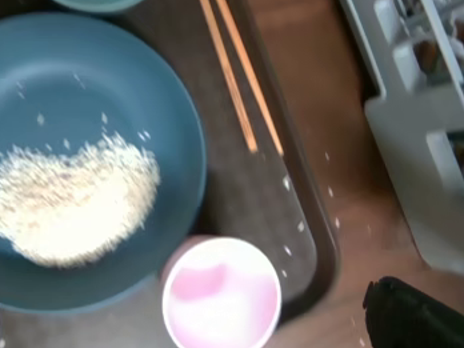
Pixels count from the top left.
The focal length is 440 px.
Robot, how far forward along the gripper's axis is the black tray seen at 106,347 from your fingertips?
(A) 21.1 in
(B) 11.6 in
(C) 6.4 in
(C) 6.4 in
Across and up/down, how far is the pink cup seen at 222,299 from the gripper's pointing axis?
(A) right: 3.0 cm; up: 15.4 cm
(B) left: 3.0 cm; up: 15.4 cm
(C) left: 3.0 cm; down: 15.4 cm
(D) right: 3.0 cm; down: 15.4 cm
(D) right: 3.0 cm; down: 15.4 cm
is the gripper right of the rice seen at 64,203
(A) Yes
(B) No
(A) Yes
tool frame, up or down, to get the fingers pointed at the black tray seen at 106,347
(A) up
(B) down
(B) down
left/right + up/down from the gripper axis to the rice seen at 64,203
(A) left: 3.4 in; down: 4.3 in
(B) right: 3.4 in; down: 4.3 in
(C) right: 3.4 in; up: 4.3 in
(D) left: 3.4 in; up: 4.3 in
(A) left: 3.4 in; down: 4.3 in
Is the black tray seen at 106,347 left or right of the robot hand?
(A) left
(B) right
(A) left
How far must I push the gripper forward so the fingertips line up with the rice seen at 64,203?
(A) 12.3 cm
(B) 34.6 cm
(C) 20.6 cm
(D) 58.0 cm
(C) 20.6 cm
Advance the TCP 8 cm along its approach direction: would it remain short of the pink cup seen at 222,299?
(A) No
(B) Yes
(B) Yes
